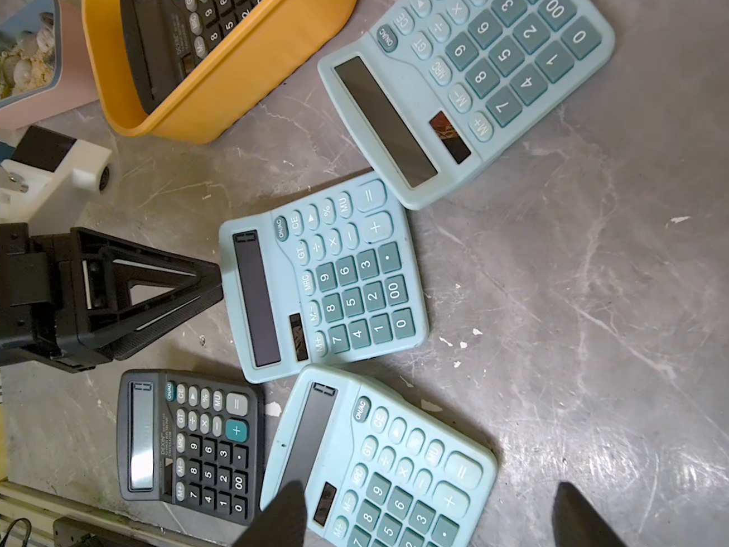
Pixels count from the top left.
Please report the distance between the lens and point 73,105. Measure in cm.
51.5 centimeters

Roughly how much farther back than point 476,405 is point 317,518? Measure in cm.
4.0 centimeters

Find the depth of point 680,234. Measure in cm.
18.5 centimeters

